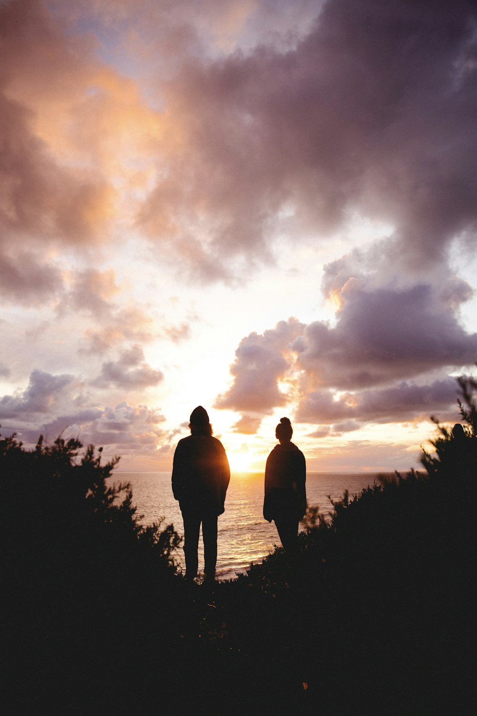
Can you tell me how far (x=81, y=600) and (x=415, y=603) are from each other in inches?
87.9

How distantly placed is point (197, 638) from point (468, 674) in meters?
1.85

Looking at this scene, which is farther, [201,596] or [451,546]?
[201,596]

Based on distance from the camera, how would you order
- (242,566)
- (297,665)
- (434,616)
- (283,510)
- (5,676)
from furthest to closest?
(242,566) > (283,510) > (297,665) > (434,616) > (5,676)

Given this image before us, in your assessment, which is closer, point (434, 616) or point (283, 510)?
point (434, 616)

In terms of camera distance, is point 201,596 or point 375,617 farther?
point 201,596

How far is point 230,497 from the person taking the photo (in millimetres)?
59219

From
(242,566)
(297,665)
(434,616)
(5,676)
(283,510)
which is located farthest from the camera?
(242,566)

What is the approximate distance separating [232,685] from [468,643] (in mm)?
1670

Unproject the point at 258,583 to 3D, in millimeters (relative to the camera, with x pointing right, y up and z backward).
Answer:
(313, -3561, -5387)

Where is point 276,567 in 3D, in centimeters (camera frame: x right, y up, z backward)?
(68, -370, -601)

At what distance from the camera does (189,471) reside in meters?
5.31

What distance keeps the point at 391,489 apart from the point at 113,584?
261cm

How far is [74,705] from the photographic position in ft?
5.60

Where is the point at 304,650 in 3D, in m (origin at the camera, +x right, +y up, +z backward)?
(0.55, -2.45, -2.86)

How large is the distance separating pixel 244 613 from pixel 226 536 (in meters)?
14.6

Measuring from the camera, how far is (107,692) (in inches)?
72.5

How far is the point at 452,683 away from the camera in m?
2.06

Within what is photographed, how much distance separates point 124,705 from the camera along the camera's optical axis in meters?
1.87

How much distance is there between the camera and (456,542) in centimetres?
249

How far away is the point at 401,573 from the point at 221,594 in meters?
3.10

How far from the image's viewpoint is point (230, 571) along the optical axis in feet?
28.9

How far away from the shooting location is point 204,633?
2855mm
